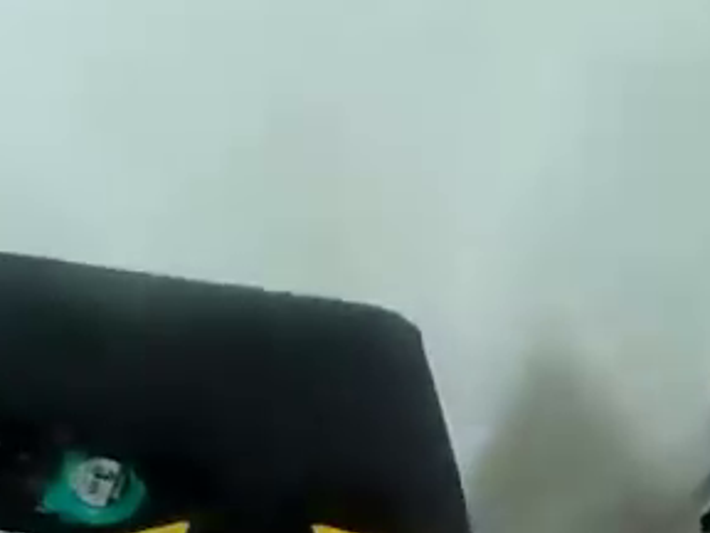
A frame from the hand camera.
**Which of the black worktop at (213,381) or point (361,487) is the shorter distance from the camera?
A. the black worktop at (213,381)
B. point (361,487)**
B

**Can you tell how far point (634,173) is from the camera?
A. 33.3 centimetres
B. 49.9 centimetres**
B

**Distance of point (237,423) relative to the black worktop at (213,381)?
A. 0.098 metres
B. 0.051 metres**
B

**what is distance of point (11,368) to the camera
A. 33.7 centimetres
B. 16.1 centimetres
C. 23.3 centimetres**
A

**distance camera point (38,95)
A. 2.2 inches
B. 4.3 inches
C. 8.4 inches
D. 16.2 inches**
D

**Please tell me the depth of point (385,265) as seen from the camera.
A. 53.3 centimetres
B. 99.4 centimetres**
A

